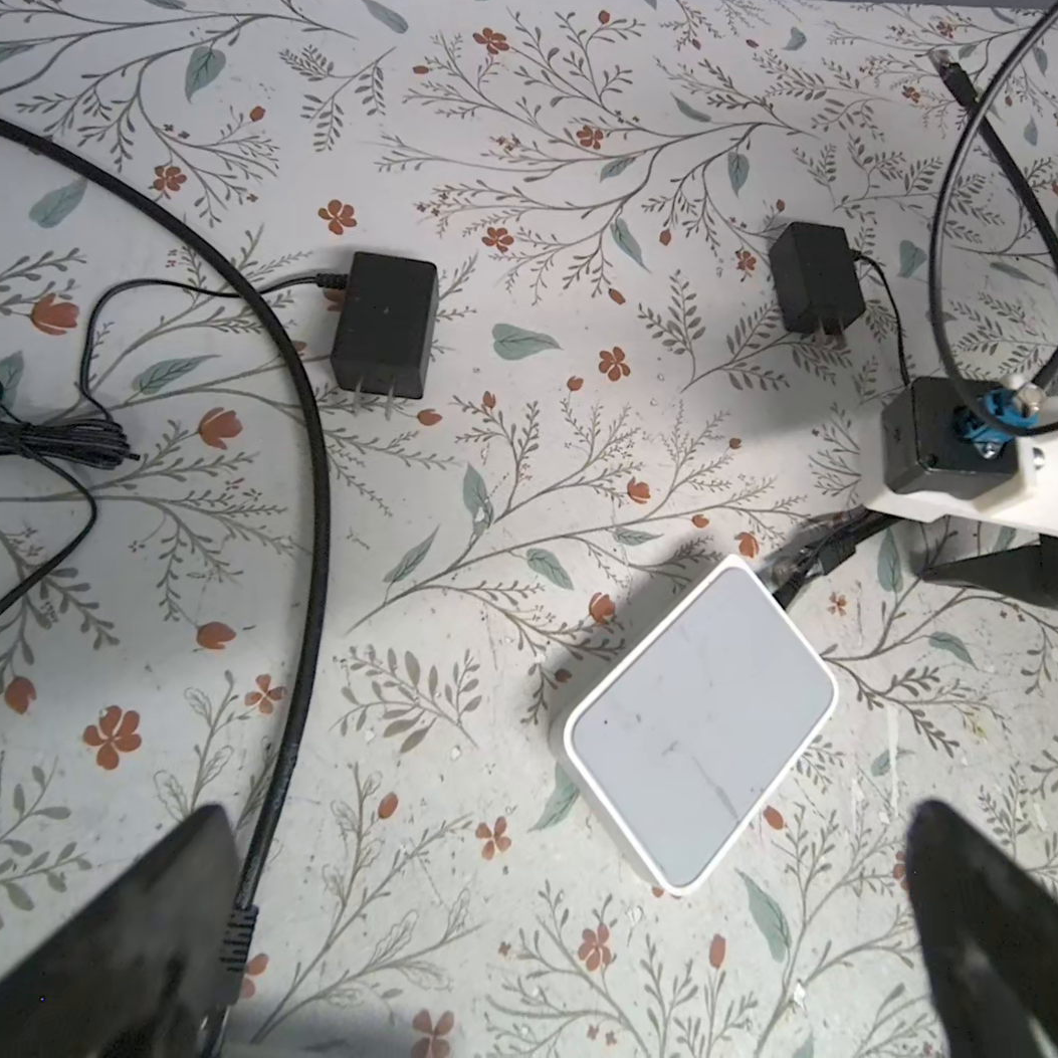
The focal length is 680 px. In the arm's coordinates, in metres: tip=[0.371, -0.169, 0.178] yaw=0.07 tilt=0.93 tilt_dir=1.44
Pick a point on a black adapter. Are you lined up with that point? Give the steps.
Black adapter: at (384, 332)
Spot straight below the gripper: (444, 819)
Offset right in the picture ≈ -0.038 m
Offset up in the picture ≈ 0.162 m
Picture right, in the arm's axes = (cos(yaw), sin(yaw)) = (cos(0.07), sin(0.07)) = (0.998, 0.070)
Picture up, in the arm's axes = (-sin(yaw), cos(yaw)) = (-0.070, 0.998)
Move = offset right * picture right + offset up * picture up = -0.038 * (0.998, 0.070) + 0.162 * (-0.070, 0.998) = (-0.049, 0.159) m
Target = tip + move = (0.371, -0.169) + (-0.049, 0.159) = (0.322, -0.010) m
Length of the move = sqrt((-0.049)^2 + 0.159^2) = 0.166 m
Lined up (within 0.02 m)? 0.166 >= 0.02, so no
